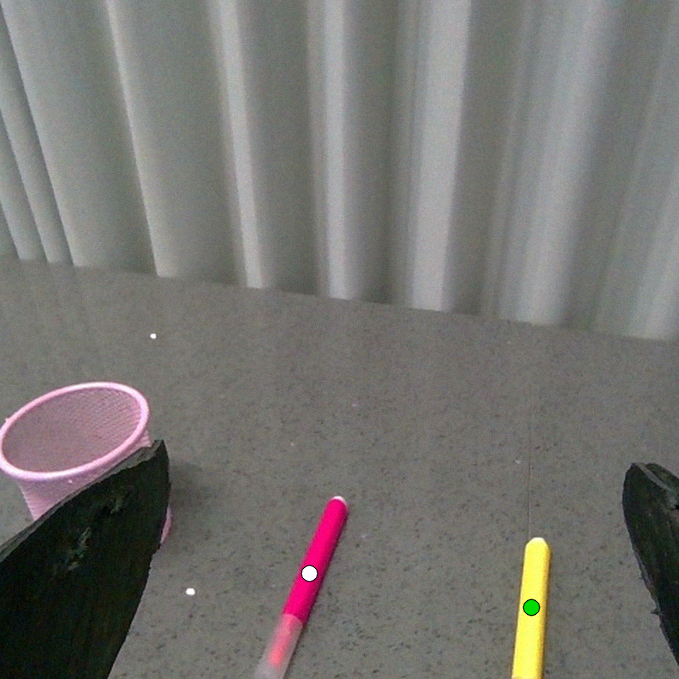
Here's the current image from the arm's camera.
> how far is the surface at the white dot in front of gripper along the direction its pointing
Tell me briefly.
Around 6.2 inches to go.
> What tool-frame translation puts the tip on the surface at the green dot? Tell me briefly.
About 3.8 inches right, 9.1 inches down and 5.3 inches forward.
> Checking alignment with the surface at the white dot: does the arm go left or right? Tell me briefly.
Left!
